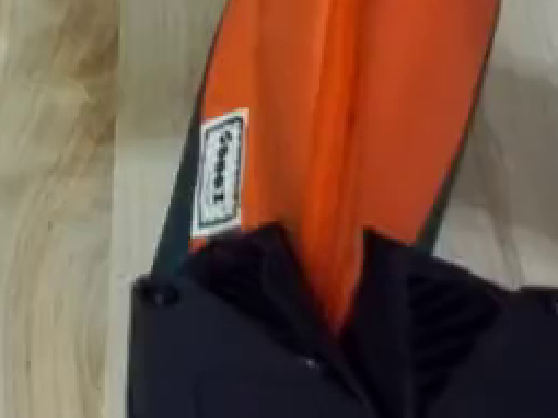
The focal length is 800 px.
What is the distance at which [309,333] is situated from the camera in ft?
0.43

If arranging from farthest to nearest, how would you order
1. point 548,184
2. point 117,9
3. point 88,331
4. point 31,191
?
1. point 117,9
2. point 548,184
3. point 31,191
4. point 88,331

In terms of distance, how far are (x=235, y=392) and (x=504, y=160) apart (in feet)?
0.69

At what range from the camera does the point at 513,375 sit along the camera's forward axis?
12.6cm

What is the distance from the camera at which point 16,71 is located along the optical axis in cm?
30.6

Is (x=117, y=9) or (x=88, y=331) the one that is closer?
(x=88, y=331)

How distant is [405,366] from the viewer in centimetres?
12.8

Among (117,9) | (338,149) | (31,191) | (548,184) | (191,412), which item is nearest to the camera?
(191,412)

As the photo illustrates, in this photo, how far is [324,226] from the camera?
15.5 cm

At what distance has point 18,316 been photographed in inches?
10.15

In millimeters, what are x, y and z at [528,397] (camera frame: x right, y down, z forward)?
(34, 26, 122)

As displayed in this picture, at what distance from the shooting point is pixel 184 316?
132mm

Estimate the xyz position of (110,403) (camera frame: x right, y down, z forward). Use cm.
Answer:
(-5.3, 6.2, 24.8)

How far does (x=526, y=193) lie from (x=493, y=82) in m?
0.05

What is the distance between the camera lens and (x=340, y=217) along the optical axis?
6.16 inches

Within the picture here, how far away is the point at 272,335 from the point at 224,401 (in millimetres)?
18

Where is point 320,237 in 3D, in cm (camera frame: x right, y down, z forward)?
(0.7, 0.5, 15.5)

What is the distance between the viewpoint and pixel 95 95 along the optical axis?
0.30 meters

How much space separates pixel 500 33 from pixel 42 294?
0.20 meters

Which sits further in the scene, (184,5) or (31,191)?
(184,5)

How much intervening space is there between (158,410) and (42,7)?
25.2 cm

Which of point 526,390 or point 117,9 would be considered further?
point 117,9

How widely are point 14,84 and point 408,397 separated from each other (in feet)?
0.76
